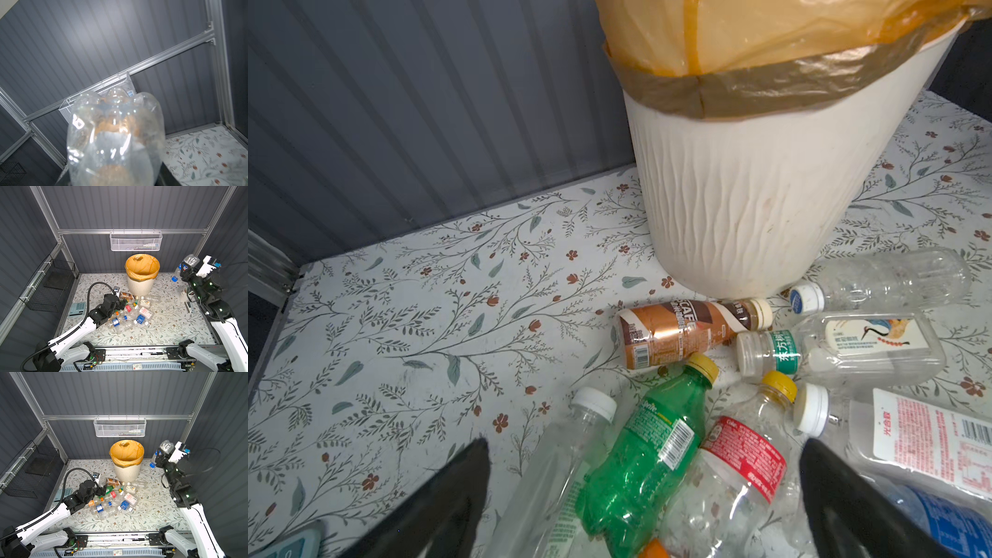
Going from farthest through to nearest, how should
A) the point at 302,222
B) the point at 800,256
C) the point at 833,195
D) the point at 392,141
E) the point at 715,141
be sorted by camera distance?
the point at 302,222 → the point at 392,141 → the point at 800,256 → the point at 833,195 → the point at 715,141

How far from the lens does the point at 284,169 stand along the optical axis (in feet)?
1.481

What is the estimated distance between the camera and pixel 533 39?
414mm

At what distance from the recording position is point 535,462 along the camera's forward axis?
24.3cm

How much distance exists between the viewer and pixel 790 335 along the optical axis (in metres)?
0.283

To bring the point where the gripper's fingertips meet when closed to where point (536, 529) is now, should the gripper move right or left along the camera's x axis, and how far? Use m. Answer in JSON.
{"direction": "left", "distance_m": 0.063}

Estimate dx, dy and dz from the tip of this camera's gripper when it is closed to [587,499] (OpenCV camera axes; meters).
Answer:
(-0.030, 0.104, 0.144)

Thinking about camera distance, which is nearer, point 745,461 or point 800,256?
point 745,461

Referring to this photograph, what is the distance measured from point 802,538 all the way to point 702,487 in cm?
8.5

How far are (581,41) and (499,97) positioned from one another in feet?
0.441

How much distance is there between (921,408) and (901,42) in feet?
0.804

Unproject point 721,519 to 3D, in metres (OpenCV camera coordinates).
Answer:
(0.080, 0.176, 0.240)

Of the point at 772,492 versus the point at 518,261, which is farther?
the point at 518,261

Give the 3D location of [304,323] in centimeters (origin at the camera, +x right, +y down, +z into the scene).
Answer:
(-41.9, 5.5, 45.2)

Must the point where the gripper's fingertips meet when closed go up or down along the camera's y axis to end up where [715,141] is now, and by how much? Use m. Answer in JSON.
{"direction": "up", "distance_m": 0.139}

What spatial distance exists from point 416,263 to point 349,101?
0.659 ft

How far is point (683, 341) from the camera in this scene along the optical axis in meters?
0.296

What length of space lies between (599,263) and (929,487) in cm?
37.1

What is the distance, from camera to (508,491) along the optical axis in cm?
29.4

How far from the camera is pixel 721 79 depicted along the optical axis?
0.574 feet

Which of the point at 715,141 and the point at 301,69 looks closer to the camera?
the point at 715,141

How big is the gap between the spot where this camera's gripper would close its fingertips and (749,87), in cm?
18.3

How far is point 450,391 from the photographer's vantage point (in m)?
0.361

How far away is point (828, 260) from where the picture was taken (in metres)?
0.376

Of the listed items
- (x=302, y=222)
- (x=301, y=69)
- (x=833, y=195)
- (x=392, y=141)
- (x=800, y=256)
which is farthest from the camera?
(x=302, y=222)

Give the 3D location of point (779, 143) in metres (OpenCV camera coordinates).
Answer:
(0.105, -0.083, 0.198)

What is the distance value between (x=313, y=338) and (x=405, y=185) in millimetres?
228
